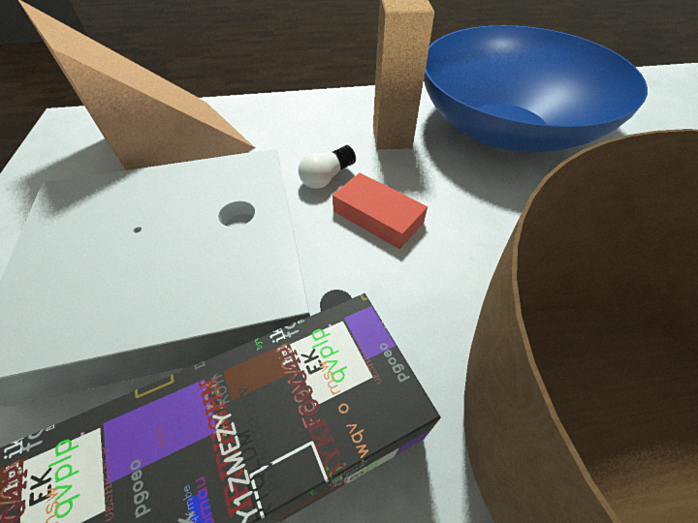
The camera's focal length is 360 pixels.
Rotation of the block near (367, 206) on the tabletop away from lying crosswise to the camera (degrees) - 38 deg
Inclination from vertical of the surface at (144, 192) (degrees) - 90 deg
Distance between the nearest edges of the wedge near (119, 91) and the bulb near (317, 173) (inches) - 2.5 inches
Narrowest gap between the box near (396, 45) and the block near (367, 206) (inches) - 2.1 inches
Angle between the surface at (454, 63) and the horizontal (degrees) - 51 deg
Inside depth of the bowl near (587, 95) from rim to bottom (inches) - 2.1 inches
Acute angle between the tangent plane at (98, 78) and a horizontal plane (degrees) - 90 deg
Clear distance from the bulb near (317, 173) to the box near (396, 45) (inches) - 1.3 inches
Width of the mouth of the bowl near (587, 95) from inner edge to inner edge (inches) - 6.8 inches
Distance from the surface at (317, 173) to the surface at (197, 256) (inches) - 4.3 inches
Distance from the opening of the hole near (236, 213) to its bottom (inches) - 0.5 inches
